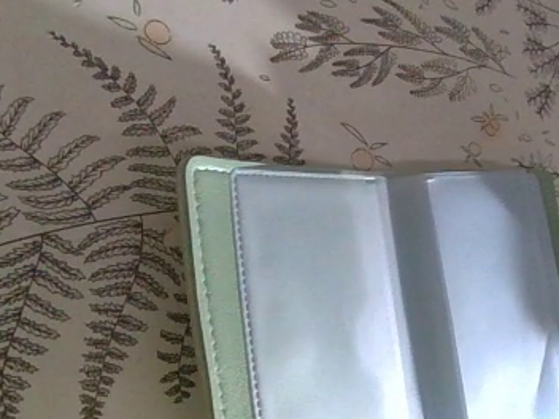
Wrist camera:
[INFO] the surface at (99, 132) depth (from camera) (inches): 6.5
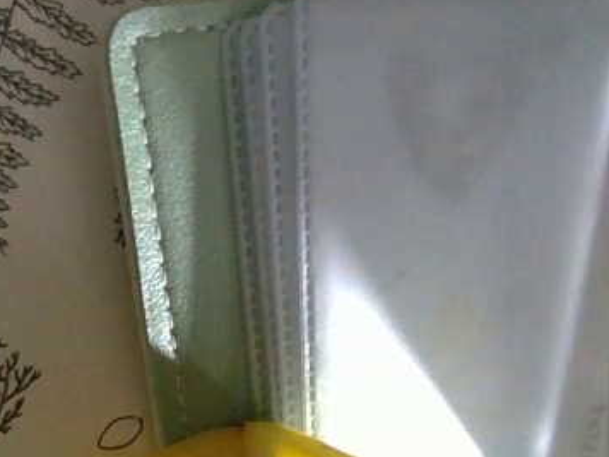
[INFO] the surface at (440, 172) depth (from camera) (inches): 3.6
